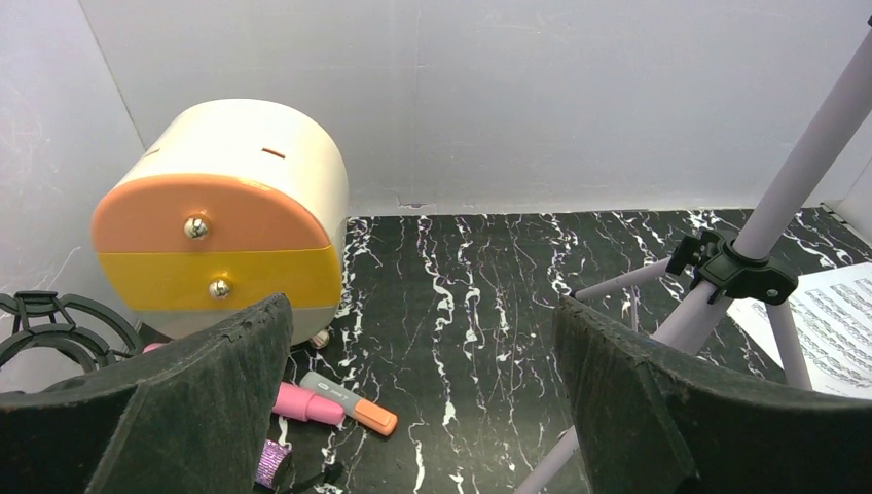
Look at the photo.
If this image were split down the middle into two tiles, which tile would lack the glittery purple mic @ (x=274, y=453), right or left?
right
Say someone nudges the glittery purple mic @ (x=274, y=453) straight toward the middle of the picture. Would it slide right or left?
right
